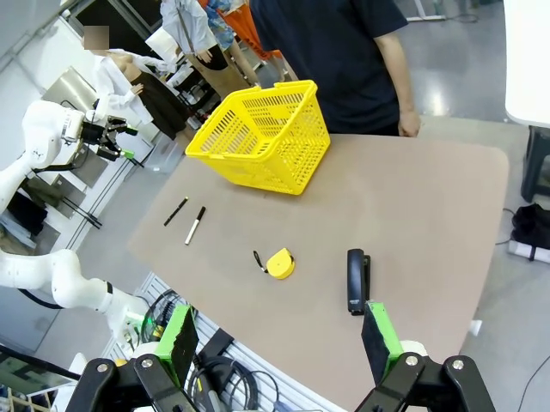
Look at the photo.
Q1. What's the 3D distance the spot at (143,112) to the stapler at (357,278)?
(a) 7 ft
(b) 3 ft
A1. (a) 7 ft

Q2. Please tell me the depth of the spot at (143,112) as seen from the camera.
(a) 7 ft
(b) 4 ft
A2. (a) 7 ft

Q3. Which one is more in the foreground, the spot at (40,310) or the stapler at (357,278)?
(a) the stapler at (357,278)
(b) the spot at (40,310)
A3. (a) the stapler at (357,278)

Q4. Is the spot at (223,75) more in the foreground than the spot at (21,104)?
(a) Yes
(b) No
A4. (a) Yes

Q5. Range to the spot at (240,152)?
(a) 2 ft
(b) 3 ft
A5. (b) 3 ft

